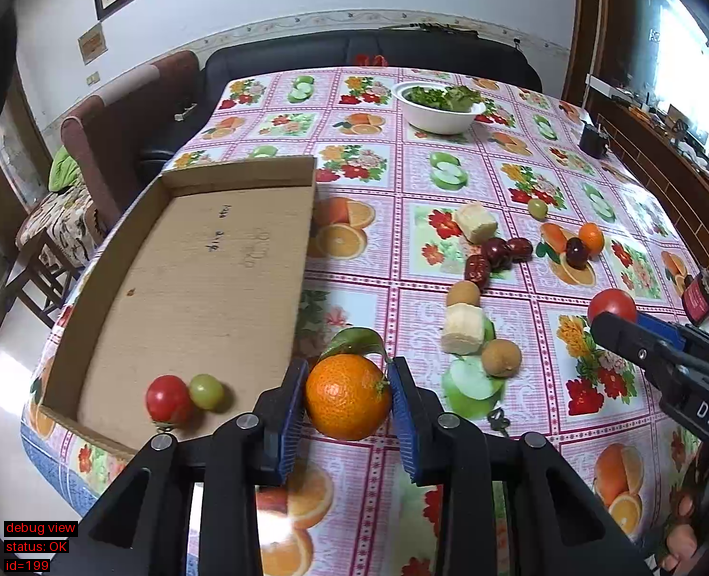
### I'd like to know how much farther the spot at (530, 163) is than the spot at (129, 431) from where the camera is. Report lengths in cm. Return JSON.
{"estimate_cm": 20.4}

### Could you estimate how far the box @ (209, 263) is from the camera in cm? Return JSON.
{"estimate_cm": 24.2}

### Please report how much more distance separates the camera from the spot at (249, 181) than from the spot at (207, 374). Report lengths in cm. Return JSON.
{"estimate_cm": 12.7}

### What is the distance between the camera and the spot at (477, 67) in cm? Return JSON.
{"estimate_cm": 109.4}

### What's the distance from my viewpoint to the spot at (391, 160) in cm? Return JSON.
{"estimate_cm": 34.5}

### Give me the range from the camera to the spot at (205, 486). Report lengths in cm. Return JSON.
{"estimate_cm": 5.0}

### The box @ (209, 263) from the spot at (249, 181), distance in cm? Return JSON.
{"estimate_cm": 11.9}

